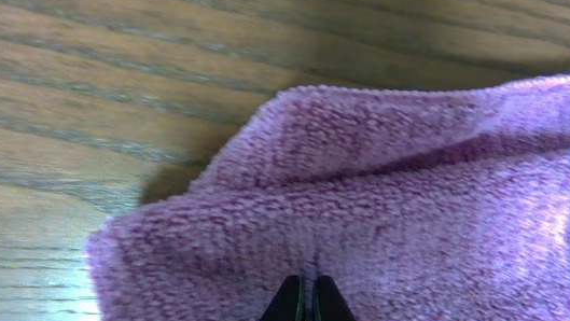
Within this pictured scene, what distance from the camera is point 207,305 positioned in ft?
0.293

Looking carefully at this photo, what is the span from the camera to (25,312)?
10.1 centimetres

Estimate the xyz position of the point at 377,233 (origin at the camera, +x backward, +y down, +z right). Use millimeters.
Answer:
(-92, 20, 25)

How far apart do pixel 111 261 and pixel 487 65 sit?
0.414ft

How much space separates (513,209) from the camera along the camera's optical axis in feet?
0.321

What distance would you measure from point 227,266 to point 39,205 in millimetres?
57

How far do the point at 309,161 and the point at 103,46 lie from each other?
0.218 ft

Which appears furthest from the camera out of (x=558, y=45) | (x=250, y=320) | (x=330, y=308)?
(x=558, y=45)

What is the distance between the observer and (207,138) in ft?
0.345

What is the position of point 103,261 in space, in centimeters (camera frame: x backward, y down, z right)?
(-8.3, 2.3, -4.2)

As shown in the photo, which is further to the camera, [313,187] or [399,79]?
[399,79]

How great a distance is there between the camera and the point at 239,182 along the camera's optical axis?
0.296 ft

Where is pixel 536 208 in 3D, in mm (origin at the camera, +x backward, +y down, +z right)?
(-99, 14, 75)

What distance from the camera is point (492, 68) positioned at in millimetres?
115

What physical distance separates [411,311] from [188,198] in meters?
0.069

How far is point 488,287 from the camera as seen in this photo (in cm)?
9.9

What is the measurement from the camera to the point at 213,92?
10.5cm

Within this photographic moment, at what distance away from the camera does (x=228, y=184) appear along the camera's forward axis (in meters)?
0.090

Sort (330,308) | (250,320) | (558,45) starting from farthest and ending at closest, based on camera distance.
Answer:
(558,45) → (250,320) → (330,308)

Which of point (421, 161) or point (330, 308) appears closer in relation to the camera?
point (330, 308)

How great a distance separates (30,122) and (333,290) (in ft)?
0.305

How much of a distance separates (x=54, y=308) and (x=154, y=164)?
0.163 feet

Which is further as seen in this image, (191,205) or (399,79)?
(399,79)
